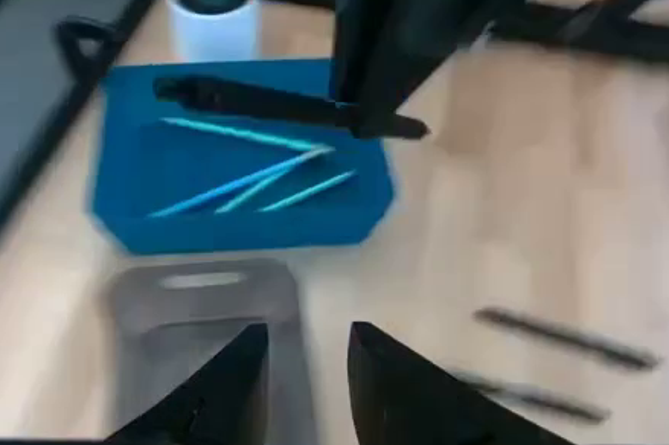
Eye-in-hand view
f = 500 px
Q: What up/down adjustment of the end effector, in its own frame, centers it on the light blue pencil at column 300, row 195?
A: down: 5.1 cm
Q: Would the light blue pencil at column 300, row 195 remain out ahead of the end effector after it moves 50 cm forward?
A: nope
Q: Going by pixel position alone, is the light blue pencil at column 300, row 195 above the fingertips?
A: yep
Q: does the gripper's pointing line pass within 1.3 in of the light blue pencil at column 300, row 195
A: nope
